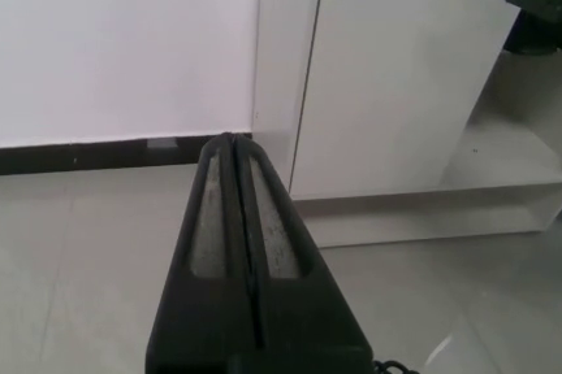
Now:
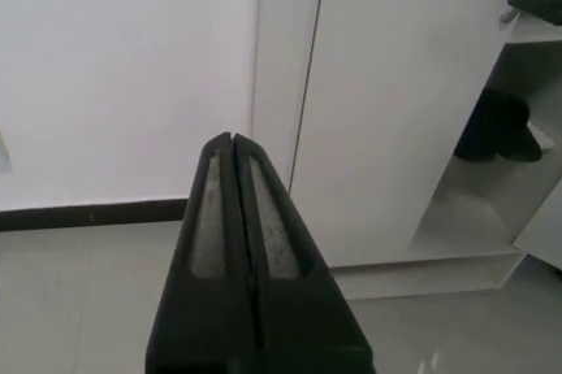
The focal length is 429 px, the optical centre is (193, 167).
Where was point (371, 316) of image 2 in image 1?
[399, 261]
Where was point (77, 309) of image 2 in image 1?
[56, 256]
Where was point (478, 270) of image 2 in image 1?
[518, 212]
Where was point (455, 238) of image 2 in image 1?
[497, 166]
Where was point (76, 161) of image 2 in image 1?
[55, 88]
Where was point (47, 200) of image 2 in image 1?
[24, 138]
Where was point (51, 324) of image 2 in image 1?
[24, 271]
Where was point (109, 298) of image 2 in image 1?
[94, 244]
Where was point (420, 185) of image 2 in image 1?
[465, 79]
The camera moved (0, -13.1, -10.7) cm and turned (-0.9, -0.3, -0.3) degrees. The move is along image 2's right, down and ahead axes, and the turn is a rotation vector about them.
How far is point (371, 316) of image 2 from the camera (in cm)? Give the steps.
Match in image 1: (399, 261)
Lens distortion: small
Without the rotation = (399, 261) rotated by (0.9, 0.3, 0.3) degrees = (401, 255)
Disparity in y = 255 - 316 = -61 px
Pixels from centre = 255 - 167 = 88 px
Depth = (focal length * move down - pixels from centre * move ahead) / disparity = (429 * (-13.1) - 88 * (-10.7)) / (-61) = (-5619.9 - (-941.6)) / (-61) = -4678.3 / (-61) = 76.7 cm
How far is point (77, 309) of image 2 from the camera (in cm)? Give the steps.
Match in image 1: (56, 256)
Lens distortion: small
Without the rotation = (56, 256) rotated by (0.9, 0.3, 0.3) degrees = (58, 248)
Disparity in y = 248 - 309 = -61 px
Pixels from centre = 248 - 167 = 81 px
Depth = (focal length * move down - pixels from centre * move ahead) / disparity = (429 * (-13.1) - 81 * (-10.7)) / (-61) = (-5619.9 - (-866.7)) / (-61) = -4753.2 / (-61) = 77.9 cm
